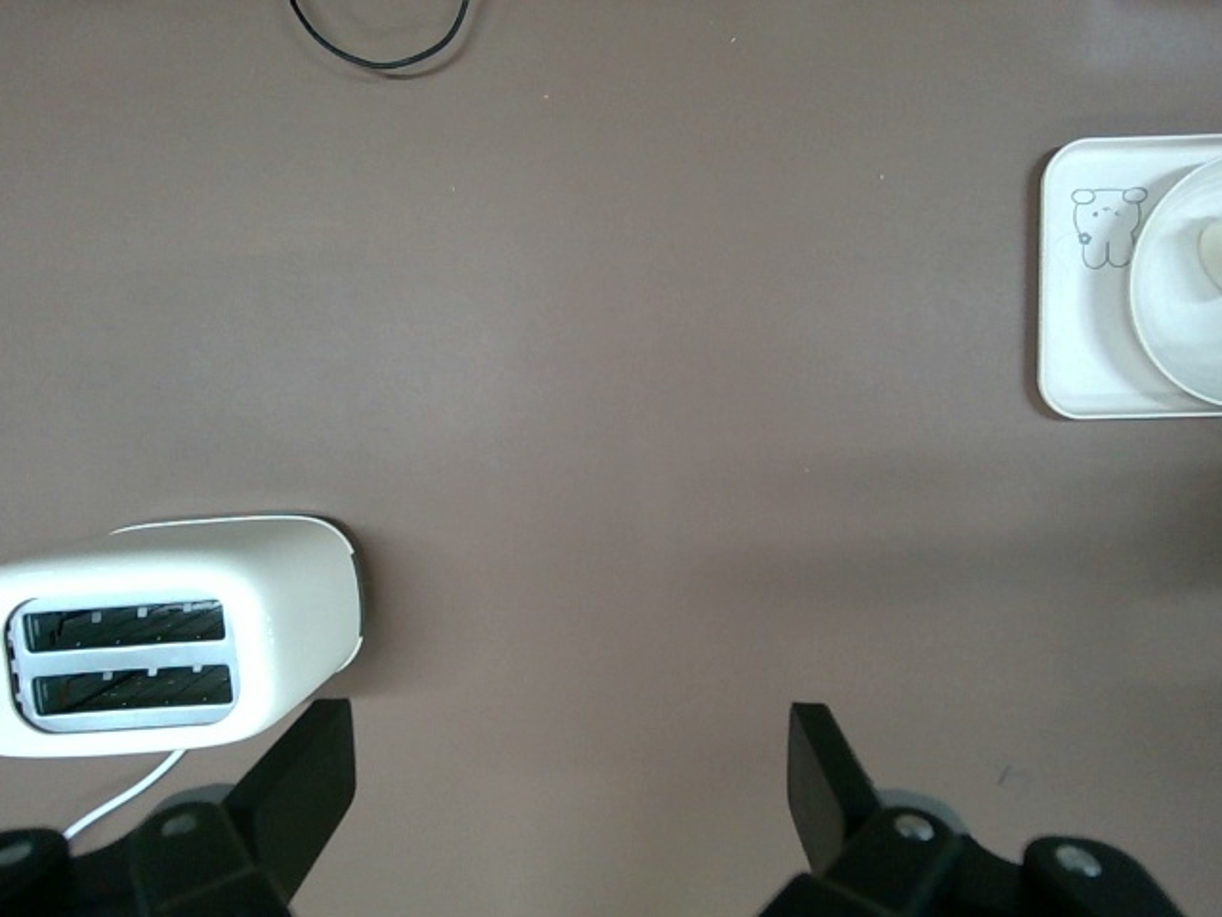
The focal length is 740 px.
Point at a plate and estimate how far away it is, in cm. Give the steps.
Location: (1177, 287)
Endpoints: (1175, 186), (1175, 384)
Size in the image = 384 - 186 = 198 px
Physical size: about 15.6 cm
Depth = focal length * physical size / size in the image = 740 * 15.6 / 198 = 58.3 cm
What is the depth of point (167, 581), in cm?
46.3
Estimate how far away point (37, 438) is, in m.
0.609
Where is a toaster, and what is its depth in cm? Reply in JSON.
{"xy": [180, 640], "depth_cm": 49.1}
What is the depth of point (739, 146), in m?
0.588
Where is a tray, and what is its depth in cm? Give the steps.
Location: (1089, 342)
Endpoints: (1129, 138), (1129, 417)
Size in the image = 417 - 138 = 279 px
Physical size: about 22.1 cm
Depth = focal length * physical size / size in the image = 740 * 22.1 / 279 = 58.6 cm
